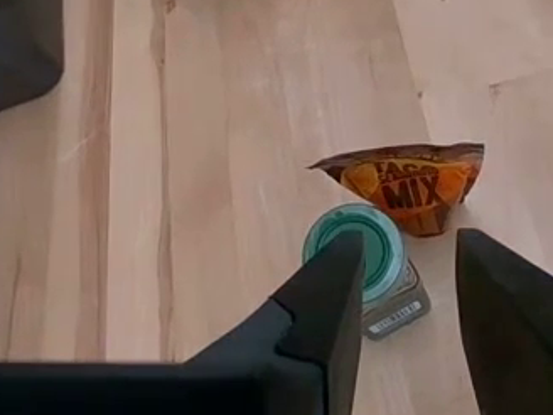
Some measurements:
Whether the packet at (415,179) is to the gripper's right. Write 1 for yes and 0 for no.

1

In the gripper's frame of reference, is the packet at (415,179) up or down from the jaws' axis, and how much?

5.9 centimetres down

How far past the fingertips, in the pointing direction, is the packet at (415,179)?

17.3 centimetres

